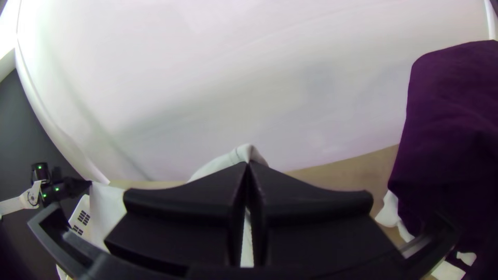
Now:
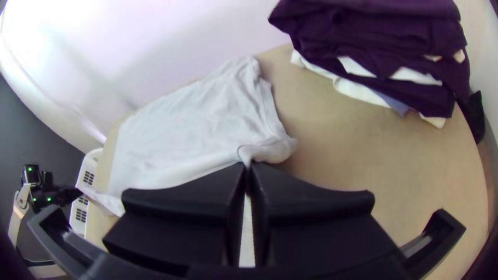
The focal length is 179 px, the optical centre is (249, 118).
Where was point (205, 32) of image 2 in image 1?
[227, 110]
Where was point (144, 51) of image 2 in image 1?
[143, 116]
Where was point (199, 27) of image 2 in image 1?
[219, 100]
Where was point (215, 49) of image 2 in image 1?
[241, 136]
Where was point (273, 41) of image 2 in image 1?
[331, 135]
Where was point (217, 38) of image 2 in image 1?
[245, 122]
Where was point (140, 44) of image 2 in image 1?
[138, 106]
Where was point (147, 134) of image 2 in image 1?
hidden
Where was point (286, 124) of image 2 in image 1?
out of view
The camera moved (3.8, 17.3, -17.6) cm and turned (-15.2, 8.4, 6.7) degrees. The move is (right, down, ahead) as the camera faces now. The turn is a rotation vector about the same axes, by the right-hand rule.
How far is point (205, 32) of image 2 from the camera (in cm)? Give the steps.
In image 1: (227, 110)
Lens distortion: too large to triangulate
Estimated depth ≈ 50.5 cm
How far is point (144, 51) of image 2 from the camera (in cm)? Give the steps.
In image 1: (143, 116)
Lens distortion: too large to triangulate
Estimated depth ≈ 53.8 cm
